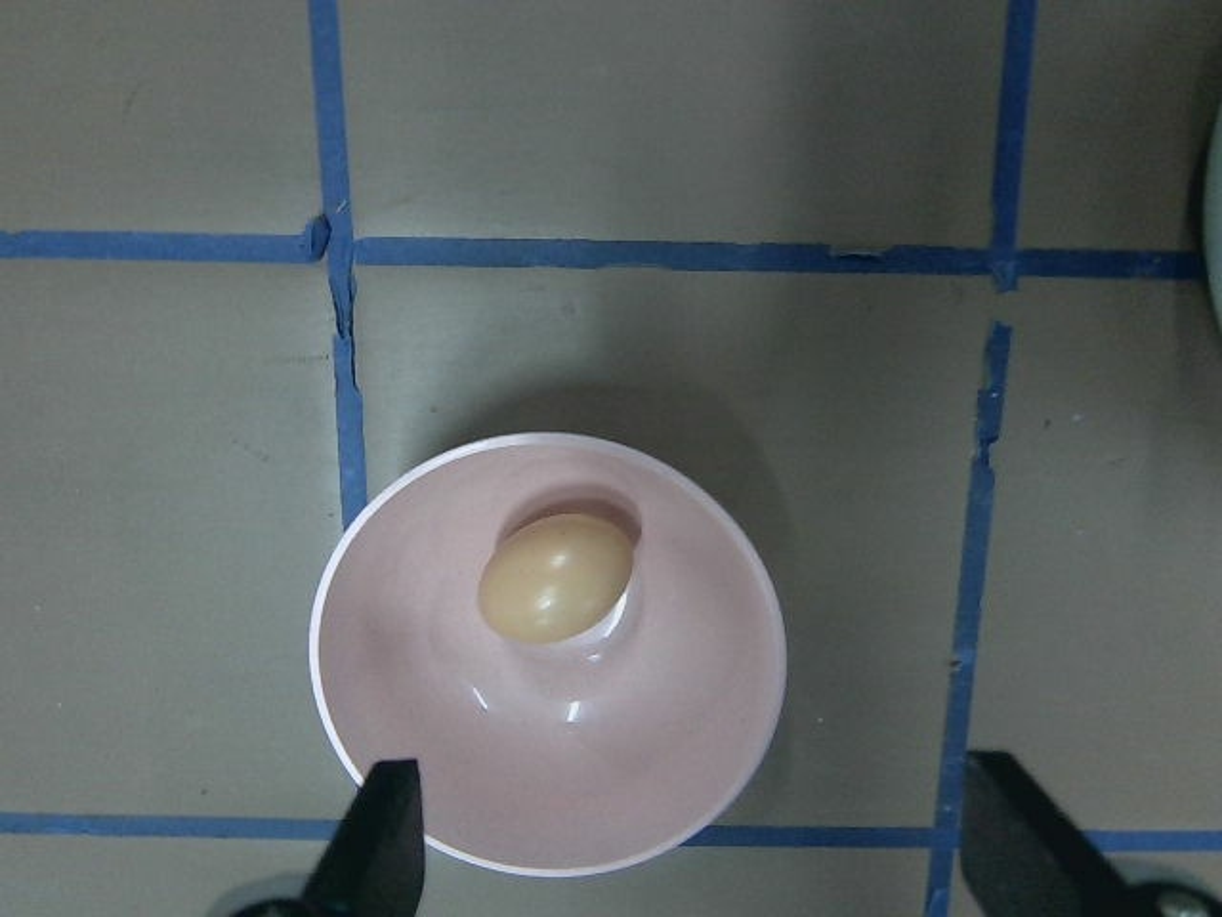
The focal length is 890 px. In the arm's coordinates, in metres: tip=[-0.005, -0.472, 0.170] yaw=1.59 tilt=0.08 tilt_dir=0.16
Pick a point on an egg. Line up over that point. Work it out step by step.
Egg: pixel (558, 574)
Spot straight below the gripper: (647, 531)
Offset right in the image ≈ -0.031 m
Offset up in the image ≈ -0.007 m
Image right, in the arm's axes = (cos(yaw), sin(yaw)) = (cos(1.59), sin(1.59)) = (-0.019, 1.000)
Image up, in the arm's axes = (-sin(yaw), cos(yaw)) = (-1.000, -0.019)
Move = offset right · image right + offset up · image up = -0.031 · (-0.019, 1.000) + (-0.007) · (-1.000, -0.019) = (0.008, -0.031) m
Goal = tip + move = (-0.005, -0.472) + (0.008, -0.031) = (0.003, -0.503) m
Length of the move = √(0.008² + (-0.031)²) = 0.032 m
Already lined up (within 0.02 m)? 0.032 ≥ 0.02, so no
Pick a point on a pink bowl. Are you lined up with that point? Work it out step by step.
Pink bowl: pixel (575, 763)
Spot straight below the gripper: (647, 531)
Offset right in the image ≈ -0.029 m
Offset up in the image ≈ -0.082 m
Image right, in the arm's axes = (cos(yaw), sin(yaw)) = (cos(1.59), sin(1.59)) = (-0.019, 1.000)
Image up, in the arm's axes = (-sin(yaw), cos(yaw)) = (-1.000, -0.019)
Move = offset right · image right + offset up · image up = -0.029 · (-0.019, 1.000) + (-0.082) · (-1.000, -0.019) = (0.083, -0.027) m
Goal = tip + move = (-0.005, -0.472) + (0.083, -0.027) = (0.078, -0.499) m
Length of the move = √(0.083² + (-0.027)²) = 0.087 m
Lined up (within 0.02 m)? 0.087 ≥ 0.02, so no
